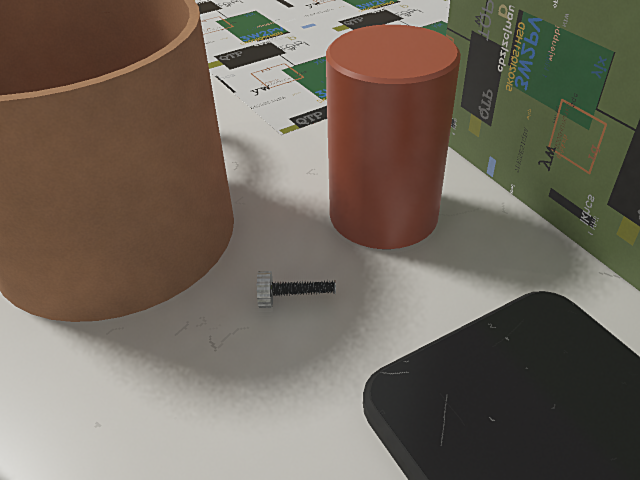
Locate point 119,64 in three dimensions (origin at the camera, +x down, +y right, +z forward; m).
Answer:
(-0.067, -0.076, 0.221)

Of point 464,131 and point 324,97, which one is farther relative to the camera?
point 324,97

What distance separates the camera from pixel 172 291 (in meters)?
0.194

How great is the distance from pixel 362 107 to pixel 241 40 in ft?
0.672

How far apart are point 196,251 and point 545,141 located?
127 millimetres

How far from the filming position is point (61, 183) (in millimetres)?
153

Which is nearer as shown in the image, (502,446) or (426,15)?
(502,446)

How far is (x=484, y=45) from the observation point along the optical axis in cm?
21.6

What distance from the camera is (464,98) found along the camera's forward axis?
0.237 meters

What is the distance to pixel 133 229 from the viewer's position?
0.171 meters

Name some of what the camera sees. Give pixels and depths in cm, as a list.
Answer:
- mug (107,156): 15.4 cm

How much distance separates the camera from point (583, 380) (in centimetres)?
15.7

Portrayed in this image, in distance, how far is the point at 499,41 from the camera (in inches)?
8.21

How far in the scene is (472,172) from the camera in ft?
0.800

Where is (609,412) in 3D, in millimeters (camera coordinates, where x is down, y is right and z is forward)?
(45, 75, 150)

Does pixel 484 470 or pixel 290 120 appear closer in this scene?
pixel 484 470

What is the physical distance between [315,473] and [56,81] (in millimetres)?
170

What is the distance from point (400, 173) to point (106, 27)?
0.395ft
